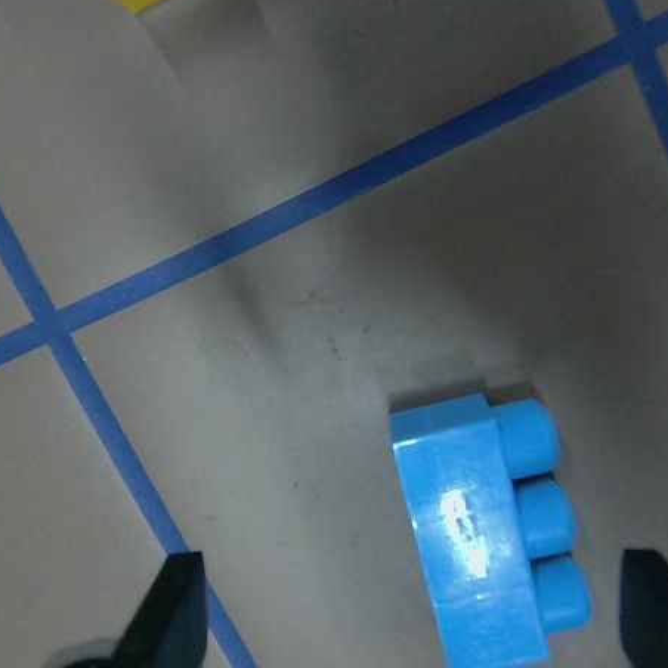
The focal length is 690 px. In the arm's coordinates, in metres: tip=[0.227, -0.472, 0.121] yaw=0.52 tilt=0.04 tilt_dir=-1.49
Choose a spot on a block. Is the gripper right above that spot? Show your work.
Block: pixel (509, 587)
Going straight down, the gripper lands at: (404, 450)
Gap right in the image ≈ 0.036 m
Gap up in the image ≈ -0.052 m
Image right, in the arm's axes = (cos(yaw), sin(yaw)) = (cos(0.52), sin(0.52)) = (0.868, 0.497)
Image up, in the arm's axes = (-sin(yaw), cos(yaw)) = (-0.497, 0.868)
Move = gap right * image right + gap up * image up = 0.036 * (0.868, 0.497) + (-0.052) * (-0.497, 0.868) = (0.057, -0.027) m
Goal = tip + move = (0.227, -0.472) + (0.057, -0.027) = (0.284, -0.499) m
Length of the move = sqrt(0.057^2 + (-0.027)^2) = 0.063 m
Lined up (within 0.02 m)? 0.063 >= 0.02, so no
